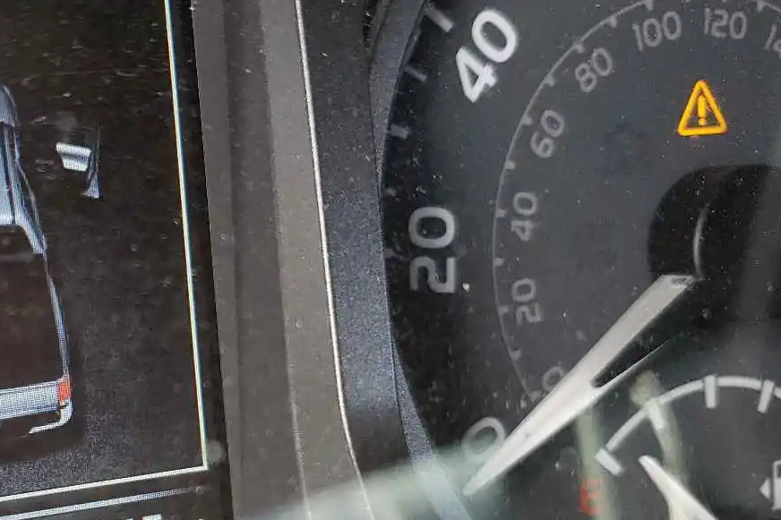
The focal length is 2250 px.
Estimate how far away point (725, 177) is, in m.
0.29
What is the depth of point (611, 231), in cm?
28.8
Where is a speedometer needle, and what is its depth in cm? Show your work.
Pixel: (581, 380)
Endpoints: (473, 492), (684, 274)
Size in pixels = √((684 - 473)² + (492 - 274)²) = 303 px
Actual size ≈ 3.9 cm
Depth = focal length · actual size / size in pixels = 2250 · 3.9 / 303 = 29.0 cm
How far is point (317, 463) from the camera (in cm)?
27.3
